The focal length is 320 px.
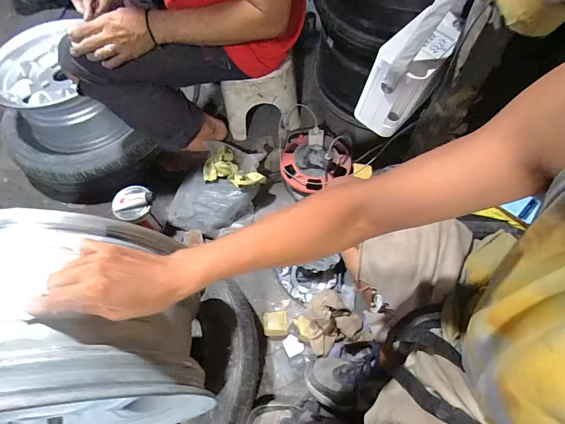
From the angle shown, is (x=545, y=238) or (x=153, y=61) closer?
(x=545, y=238)

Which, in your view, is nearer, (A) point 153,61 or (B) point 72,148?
(A) point 153,61

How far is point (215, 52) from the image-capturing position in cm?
69.5

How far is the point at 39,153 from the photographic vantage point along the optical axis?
880 mm

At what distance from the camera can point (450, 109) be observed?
618mm

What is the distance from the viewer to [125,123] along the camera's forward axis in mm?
819

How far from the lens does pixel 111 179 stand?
36.22 inches

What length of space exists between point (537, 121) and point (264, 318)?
69.3 cm

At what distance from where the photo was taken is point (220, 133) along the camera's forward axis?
3.193 feet

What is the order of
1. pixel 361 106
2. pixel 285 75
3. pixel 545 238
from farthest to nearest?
pixel 285 75, pixel 361 106, pixel 545 238

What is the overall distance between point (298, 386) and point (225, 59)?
76.5cm

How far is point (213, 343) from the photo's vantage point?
0.64 metres

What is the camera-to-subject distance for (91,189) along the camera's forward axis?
930 millimetres

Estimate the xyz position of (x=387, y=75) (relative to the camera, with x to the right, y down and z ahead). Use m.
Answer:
(0.179, -0.232, 0.538)

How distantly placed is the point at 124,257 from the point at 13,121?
2.842ft

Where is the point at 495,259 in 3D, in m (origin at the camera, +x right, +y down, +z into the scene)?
(0.340, 0.075, 0.504)

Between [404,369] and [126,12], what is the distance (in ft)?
2.65

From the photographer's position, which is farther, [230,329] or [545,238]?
[230,329]

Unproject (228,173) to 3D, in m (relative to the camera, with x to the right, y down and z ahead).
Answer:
(-0.157, -0.112, 0.918)

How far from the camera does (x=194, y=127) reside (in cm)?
89.7

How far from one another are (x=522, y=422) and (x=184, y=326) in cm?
41.4

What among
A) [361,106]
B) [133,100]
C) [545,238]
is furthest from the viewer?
[133,100]

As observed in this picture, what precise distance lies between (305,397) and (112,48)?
2.722 ft
